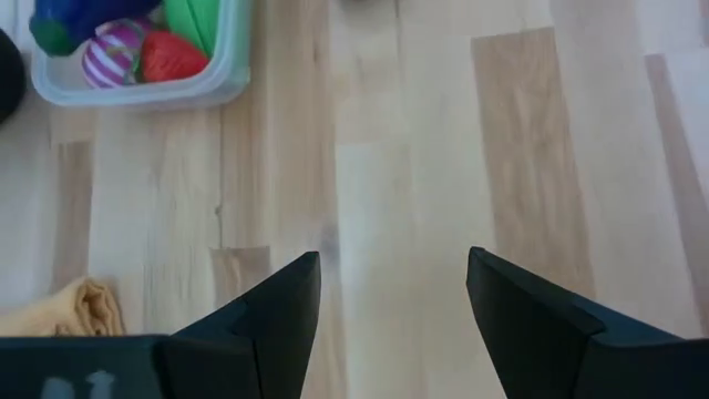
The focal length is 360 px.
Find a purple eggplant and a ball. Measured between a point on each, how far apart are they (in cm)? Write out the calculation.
Purple eggplant: at (64, 21), depth ≈ 19.0 cm
Ball: at (112, 51), depth ≈ 20.1 cm
Difference in the image plane ≈ 2.2 cm
Depth difference = 20.1 - 19.0 = 1.1 cm
Total distance = √(difference in the image plane² + depth difference²) = √(2.2² + 1.1²) = 2.5 cm
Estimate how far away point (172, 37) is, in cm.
19.7
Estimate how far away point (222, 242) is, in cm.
22.7
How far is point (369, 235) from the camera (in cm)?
21.1
